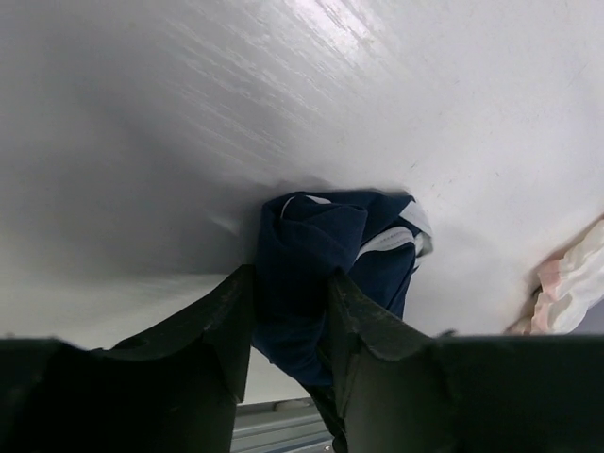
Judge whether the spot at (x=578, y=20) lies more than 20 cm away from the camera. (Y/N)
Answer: N.
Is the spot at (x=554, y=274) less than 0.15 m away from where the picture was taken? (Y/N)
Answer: N.
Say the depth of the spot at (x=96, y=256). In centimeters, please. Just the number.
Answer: 11.9
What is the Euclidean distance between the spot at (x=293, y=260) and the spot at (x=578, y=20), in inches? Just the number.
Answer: 5.6
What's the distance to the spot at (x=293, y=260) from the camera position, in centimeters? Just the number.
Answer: 12.8
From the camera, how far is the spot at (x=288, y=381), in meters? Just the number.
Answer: 0.258
